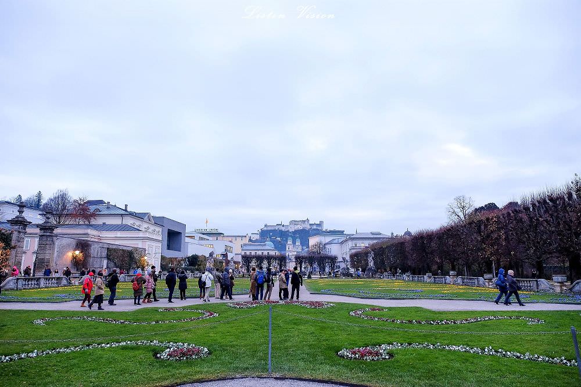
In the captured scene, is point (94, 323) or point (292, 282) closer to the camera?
point (94, 323)

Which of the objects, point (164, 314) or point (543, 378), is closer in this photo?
point (543, 378)

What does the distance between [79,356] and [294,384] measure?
5482mm

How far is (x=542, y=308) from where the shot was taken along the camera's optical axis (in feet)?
62.4

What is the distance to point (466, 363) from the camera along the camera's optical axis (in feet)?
29.5

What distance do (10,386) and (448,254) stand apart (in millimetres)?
50879

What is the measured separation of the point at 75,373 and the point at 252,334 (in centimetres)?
515

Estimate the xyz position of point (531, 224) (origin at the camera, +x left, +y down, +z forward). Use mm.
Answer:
(-22002, 2840, 35719)

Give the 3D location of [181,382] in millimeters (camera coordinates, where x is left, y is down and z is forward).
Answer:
(2181, 3775, 7828)

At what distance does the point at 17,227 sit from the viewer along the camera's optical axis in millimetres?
42094

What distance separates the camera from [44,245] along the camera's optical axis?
39188 mm

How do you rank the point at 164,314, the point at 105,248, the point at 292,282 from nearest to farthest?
1. the point at 164,314
2. the point at 292,282
3. the point at 105,248

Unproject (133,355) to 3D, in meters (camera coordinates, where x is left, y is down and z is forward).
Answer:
(3.87, 4.00, 9.66)

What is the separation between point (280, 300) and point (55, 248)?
39.5 meters

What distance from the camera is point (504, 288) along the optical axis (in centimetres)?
2167

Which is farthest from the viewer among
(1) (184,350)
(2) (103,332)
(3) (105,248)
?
(3) (105,248)

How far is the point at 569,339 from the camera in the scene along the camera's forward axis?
1126cm

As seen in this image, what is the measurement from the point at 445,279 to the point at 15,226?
49333mm

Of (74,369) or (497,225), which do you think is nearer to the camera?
(74,369)

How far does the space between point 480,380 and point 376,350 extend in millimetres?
2689

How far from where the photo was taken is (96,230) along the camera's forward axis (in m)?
70.1

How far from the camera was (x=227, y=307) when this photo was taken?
19.3 metres

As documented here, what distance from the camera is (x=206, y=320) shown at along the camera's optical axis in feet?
49.5
